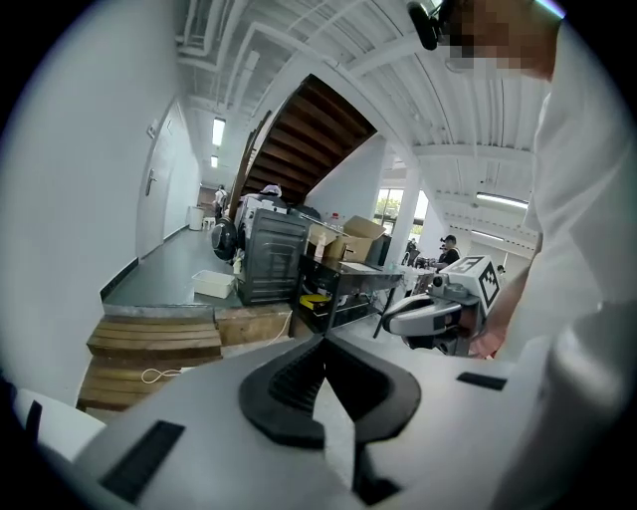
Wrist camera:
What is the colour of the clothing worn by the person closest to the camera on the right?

White

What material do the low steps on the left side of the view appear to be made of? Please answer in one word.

Wood

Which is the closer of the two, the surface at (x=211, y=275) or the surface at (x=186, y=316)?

surface at (x=186, y=316)

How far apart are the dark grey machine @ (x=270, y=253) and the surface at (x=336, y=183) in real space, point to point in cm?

192

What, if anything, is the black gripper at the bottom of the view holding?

The gripper does not appear to be holding any object.

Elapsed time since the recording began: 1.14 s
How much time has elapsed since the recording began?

The elapsed time since the recording began is 1.14 s.

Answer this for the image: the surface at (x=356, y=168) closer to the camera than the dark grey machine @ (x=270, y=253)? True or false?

False.

